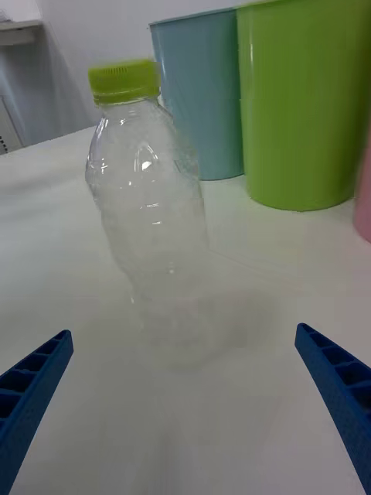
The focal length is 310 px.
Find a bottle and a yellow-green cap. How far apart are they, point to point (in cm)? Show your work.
Bottle: at (147, 191), depth ≈ 14.4 cm
Yellow-green cap: at (139, 78), depth ≈ 12.9 cm
Difference across the image ≈ 4.6 cm
Depth difference = 14.4 - 12.9 = 1.5 cm
Total distance = sqrt(difference across the image^2 + depth difference^2) = sqrt(4.6^2 + 1.5^2) = 4.8 cm
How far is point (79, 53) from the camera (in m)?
1.103
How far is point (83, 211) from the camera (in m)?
0.465
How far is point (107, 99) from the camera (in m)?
0.132
